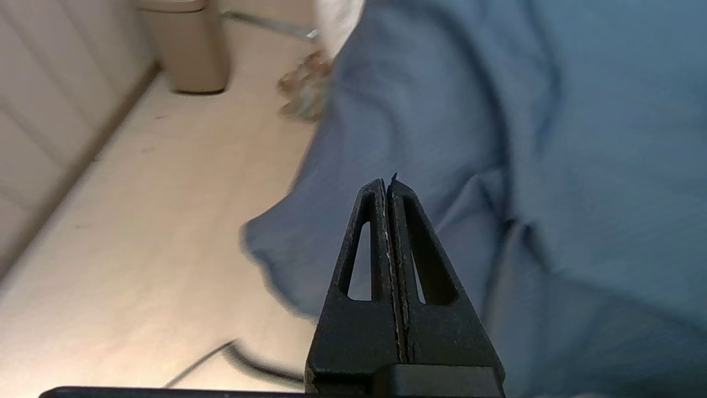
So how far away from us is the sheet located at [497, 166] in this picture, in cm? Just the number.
29.6
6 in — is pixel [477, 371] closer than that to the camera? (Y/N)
Y
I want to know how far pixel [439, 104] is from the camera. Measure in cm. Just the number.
32.3
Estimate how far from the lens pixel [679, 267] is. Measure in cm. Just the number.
28.4
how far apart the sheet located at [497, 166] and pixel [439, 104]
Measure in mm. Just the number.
77
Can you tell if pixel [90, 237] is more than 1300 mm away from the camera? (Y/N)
N
